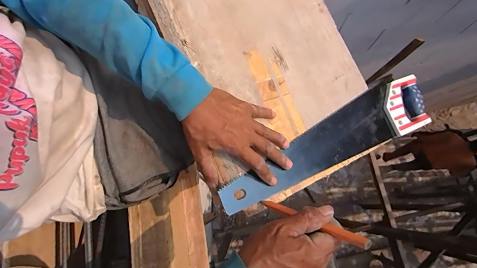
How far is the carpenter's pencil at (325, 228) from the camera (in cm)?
30.5
